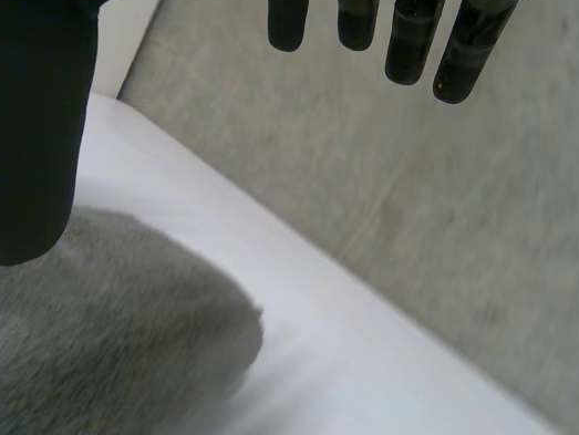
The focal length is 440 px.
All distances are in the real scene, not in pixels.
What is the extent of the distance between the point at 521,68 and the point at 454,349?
0.382 metres

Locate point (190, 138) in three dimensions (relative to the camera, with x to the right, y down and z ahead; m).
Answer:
(-0.185, -0.148, 0.808)

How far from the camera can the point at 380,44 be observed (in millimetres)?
641

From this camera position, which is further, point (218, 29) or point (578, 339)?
point (218, 29)

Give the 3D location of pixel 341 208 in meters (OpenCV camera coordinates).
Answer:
(0.080, -0.014, 0.679)

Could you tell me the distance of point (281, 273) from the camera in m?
0.566

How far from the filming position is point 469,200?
0.597m

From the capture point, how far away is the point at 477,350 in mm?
598

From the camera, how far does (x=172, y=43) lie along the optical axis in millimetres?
827

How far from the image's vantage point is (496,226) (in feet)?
1.914

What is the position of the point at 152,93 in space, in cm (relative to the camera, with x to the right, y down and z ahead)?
(-27.5, -24.8, 85.2)

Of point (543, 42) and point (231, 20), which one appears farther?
point (231, 20)

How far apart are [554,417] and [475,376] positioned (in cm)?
10.0

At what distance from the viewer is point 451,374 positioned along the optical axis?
1.828 feet

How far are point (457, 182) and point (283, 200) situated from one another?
26.8 cm

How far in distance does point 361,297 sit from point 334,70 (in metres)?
0.348

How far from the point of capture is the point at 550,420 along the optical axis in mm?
563

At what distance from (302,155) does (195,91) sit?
25.9cm

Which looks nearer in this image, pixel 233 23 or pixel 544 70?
pixel 544 70

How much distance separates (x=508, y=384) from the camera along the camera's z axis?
582 mm

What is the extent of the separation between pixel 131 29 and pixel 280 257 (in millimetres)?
547
